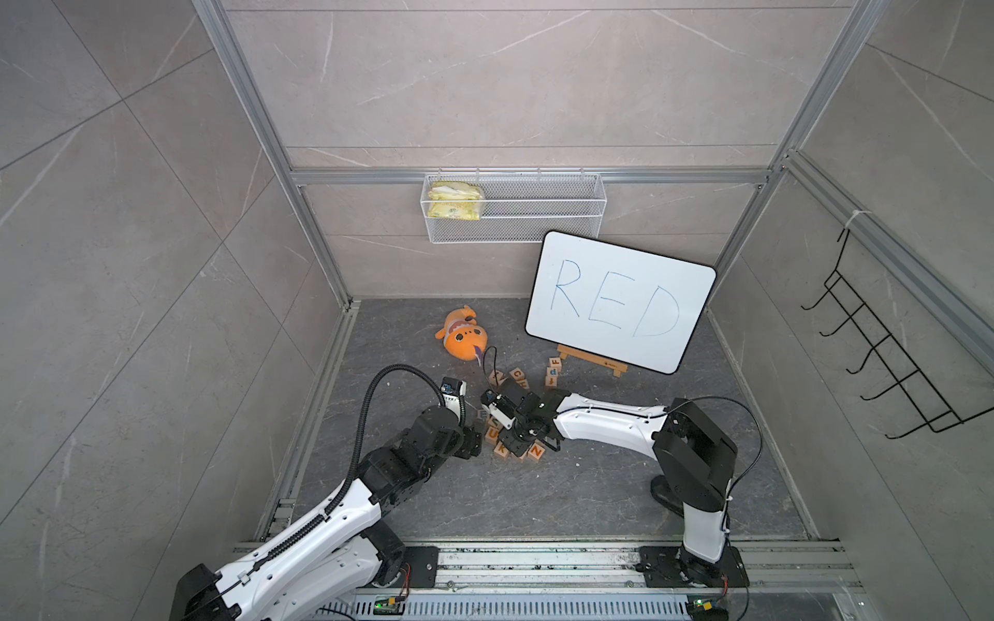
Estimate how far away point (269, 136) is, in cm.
85.1
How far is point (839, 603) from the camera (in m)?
0.716
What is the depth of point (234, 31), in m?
0.731
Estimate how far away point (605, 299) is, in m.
0.971
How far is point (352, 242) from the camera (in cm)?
111.2
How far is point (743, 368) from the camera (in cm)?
111.1
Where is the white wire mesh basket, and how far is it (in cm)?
(477, 206), 89.4 cm
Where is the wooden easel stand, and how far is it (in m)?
(618, 368), 1.010 m
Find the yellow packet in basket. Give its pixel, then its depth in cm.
(459, 201), 89.4 cm
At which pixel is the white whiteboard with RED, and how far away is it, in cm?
(589, 296), 97.3 cm
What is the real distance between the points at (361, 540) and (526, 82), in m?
0.934
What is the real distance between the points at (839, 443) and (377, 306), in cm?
122.9
